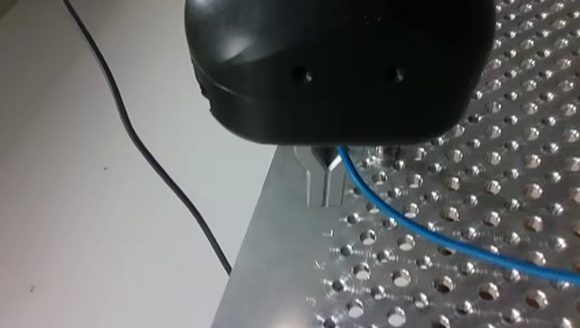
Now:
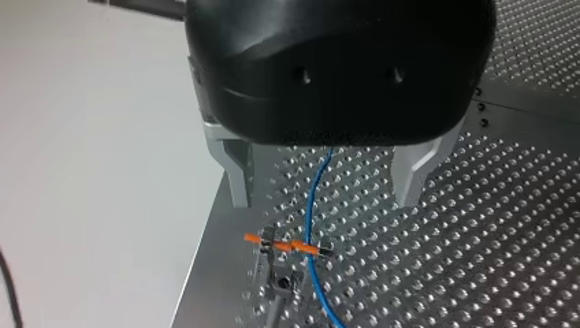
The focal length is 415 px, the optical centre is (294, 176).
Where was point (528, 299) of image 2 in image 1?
out of view
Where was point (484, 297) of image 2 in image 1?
out of view
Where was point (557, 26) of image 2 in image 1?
out of view
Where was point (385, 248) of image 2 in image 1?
[546, 33]
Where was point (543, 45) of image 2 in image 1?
out of view
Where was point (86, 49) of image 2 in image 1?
out of view
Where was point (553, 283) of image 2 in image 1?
out of view
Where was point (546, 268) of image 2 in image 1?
out of view
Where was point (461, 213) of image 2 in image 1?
out of view
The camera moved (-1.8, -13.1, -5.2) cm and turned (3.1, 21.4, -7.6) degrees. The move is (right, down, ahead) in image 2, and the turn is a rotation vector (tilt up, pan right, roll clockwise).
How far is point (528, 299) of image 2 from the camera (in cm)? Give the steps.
Same point in image 1: out of view, so can't triangulate
Depth: about 37.2 cm
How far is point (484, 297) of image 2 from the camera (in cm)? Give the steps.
Same point in image 1: out of view, so can't triangulate
Depth: about 37.0 cm
